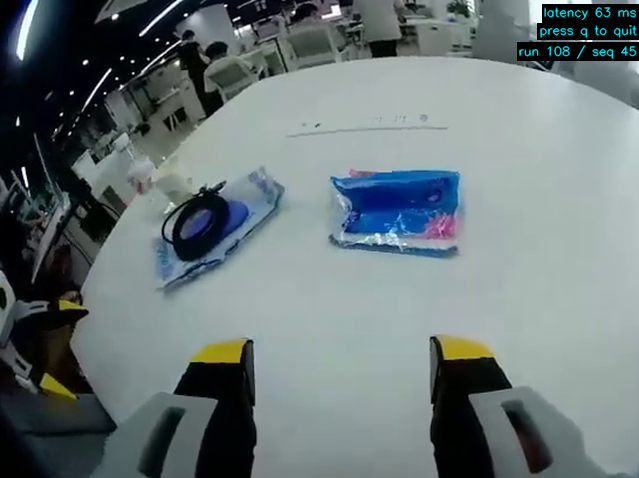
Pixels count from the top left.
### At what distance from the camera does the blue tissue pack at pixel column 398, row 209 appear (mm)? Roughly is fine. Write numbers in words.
two hundred forty-one millimetres

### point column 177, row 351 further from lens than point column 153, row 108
no

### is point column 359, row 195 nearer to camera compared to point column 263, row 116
yes

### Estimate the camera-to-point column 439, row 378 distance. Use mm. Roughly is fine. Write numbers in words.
seventy-three millimetres

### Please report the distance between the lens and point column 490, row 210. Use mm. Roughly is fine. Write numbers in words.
two hundred eighteen millimetres

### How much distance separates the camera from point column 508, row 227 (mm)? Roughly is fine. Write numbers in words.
one hundred ninety-nine millimetres

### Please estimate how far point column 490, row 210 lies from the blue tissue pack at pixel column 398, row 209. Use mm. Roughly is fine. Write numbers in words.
one hundred five millimetres

